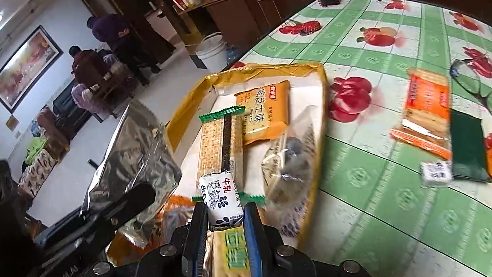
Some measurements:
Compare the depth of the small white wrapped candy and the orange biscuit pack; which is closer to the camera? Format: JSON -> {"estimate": "small white wrapped candy"}
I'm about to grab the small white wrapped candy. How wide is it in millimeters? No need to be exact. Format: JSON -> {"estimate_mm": 19}
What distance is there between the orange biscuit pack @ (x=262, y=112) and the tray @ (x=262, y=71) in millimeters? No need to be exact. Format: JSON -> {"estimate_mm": 76}
